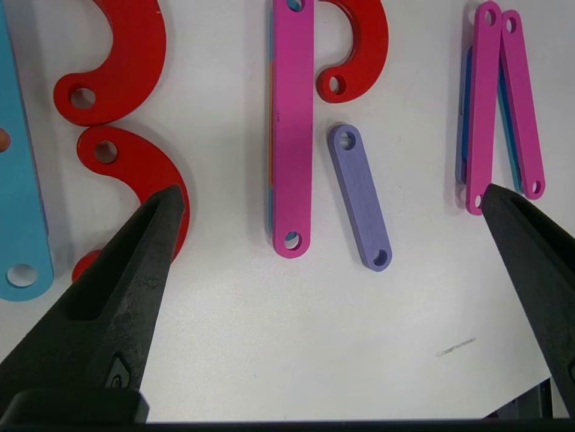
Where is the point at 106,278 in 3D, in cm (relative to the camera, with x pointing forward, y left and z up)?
(8.5, 3.9, -1.3)

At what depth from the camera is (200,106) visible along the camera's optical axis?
17.8 cm

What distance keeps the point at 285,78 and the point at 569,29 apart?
0.24m

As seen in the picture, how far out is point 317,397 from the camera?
0.23 meters

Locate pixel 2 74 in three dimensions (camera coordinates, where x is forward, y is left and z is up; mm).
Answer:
(138, 99, 49)

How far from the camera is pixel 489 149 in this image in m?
0.24

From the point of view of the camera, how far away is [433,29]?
0.23 metres

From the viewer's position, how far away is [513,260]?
10.1cm

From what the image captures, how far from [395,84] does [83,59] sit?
15.8cm

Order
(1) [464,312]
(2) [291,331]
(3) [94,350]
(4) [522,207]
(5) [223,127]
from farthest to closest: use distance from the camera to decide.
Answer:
(1) [464,312]
(2) [291,331]
(5) [223,127]
(4) [522,207]
(3) [94,350]

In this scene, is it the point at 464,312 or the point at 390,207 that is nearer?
the point at 390,207

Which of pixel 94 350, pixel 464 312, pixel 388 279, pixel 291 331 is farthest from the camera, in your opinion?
pixel 464 312

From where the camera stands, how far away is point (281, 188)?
189 mm

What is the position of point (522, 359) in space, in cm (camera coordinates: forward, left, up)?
(30.5, -19.2, -11.7)

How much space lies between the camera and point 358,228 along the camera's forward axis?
214mm

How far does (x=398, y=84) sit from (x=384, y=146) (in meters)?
0.04

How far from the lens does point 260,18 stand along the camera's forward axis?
0.601 ft

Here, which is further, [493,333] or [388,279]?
[493,333]

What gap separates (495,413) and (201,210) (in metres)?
0.29

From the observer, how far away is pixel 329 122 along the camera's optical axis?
0.675 ft

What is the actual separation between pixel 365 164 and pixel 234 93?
0.08m

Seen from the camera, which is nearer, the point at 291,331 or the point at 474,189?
the point at 291,331

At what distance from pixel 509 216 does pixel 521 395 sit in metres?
0.30
